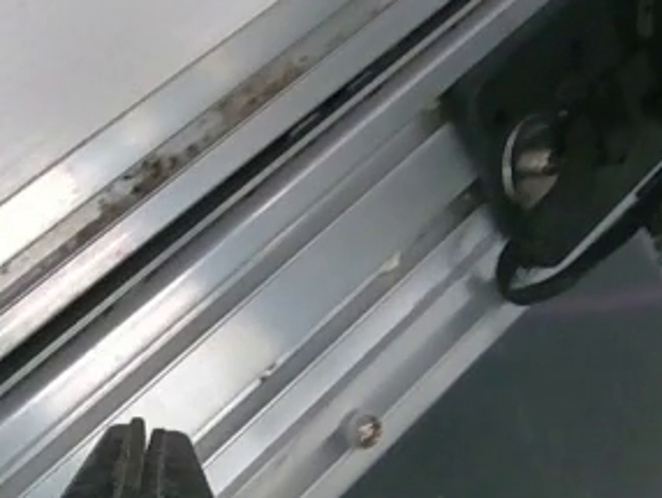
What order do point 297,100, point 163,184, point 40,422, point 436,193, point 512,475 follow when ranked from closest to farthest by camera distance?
1. point 40,422
2. point 163,184
3. point 297,100
4. point 436,193
5. point 512,475

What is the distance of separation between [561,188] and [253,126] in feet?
0.360

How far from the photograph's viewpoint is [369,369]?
10.84 inches

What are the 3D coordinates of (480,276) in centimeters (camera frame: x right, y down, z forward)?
(4.7, 1.0, 30.1)

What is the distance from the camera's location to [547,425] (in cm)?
32.7

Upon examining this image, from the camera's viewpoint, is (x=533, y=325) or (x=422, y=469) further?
(x=533, y=325)

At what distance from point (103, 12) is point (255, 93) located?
49 millimetres

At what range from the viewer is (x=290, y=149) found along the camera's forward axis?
261mm

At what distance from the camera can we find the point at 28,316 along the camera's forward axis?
21.4cm

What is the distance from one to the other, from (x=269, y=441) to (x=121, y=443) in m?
0.129

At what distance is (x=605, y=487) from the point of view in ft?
1.150

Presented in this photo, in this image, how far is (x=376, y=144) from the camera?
275mm

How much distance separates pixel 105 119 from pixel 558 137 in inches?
5.99

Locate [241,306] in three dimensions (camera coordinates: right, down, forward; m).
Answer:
(-0.025, 0.016, 0.248)

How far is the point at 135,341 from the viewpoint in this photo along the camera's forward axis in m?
0.229

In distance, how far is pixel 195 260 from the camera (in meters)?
0.239

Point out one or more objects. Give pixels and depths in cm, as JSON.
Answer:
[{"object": "aluminium rail", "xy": [135, 274], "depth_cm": 23.3}]

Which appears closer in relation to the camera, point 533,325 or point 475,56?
point 475,56
